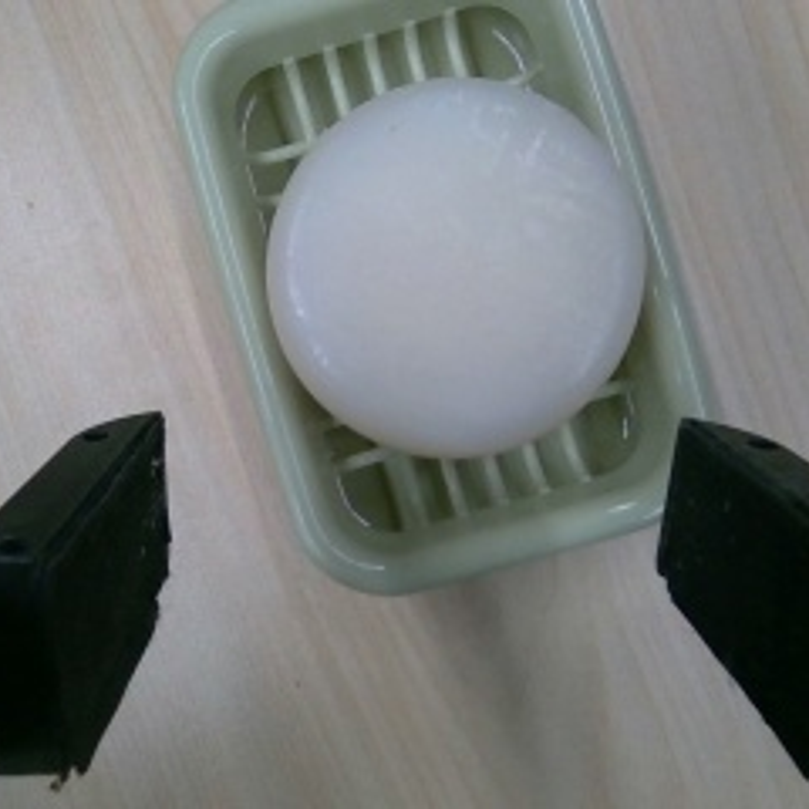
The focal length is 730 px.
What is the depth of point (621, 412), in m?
0.156
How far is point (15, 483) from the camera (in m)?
0.179
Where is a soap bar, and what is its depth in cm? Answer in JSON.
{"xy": [453, 264], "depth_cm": 12.2}
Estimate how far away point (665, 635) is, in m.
0.174
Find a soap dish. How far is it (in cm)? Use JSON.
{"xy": [217, 102], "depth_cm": 14.6}
